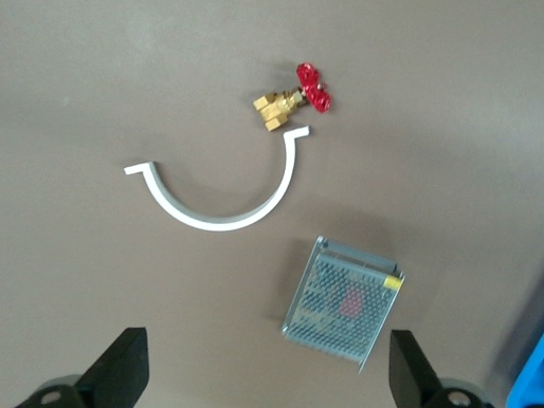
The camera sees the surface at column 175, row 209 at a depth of 0.450 m.
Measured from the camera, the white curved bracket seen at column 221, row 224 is 0.452 m away.
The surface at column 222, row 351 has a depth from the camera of 0.523 m.
